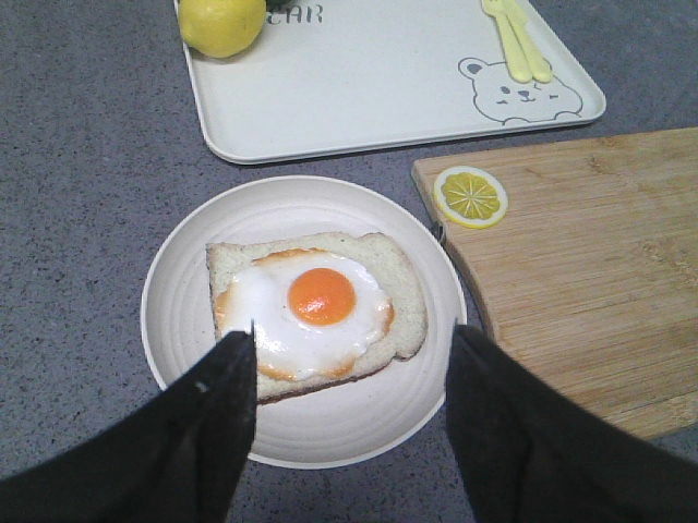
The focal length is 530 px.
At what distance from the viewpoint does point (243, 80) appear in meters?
0.469

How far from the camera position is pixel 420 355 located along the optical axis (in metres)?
0.343

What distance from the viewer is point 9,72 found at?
1.432 ft

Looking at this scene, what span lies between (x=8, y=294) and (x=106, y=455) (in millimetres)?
315

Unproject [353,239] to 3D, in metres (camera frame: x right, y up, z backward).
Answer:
(0.003, -0.001, -0.369)

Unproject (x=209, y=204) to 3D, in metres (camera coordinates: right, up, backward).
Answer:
(-0.094, 0.022, -0.358)

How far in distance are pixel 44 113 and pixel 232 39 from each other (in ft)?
0.523

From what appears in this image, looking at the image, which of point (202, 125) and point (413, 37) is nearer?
point (202, 125)

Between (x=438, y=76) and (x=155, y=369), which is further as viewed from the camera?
(x=438, y=76)

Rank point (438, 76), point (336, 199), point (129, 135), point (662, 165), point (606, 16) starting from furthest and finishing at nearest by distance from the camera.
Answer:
point (606, 16)
point (438, 76)
point (662, 165)
point (129, 135)
point (336, 199)

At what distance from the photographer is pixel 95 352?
31.8 centimetres

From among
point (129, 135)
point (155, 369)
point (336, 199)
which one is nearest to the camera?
point (155, 369)

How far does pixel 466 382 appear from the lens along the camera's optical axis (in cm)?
10.2

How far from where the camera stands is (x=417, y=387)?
0.329 m

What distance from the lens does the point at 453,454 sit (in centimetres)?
31.5

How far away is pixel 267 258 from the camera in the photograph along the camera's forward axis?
0.343 meters

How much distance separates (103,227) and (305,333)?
0.164 m

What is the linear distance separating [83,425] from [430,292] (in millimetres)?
221

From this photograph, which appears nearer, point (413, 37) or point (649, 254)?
point (649, 254)

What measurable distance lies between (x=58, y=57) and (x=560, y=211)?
0.432 metres

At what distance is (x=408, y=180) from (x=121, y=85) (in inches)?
9.84

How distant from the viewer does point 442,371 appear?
33.0 centimetres

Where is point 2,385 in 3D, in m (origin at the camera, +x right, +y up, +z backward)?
(-0.193, -0.082, -0.300)
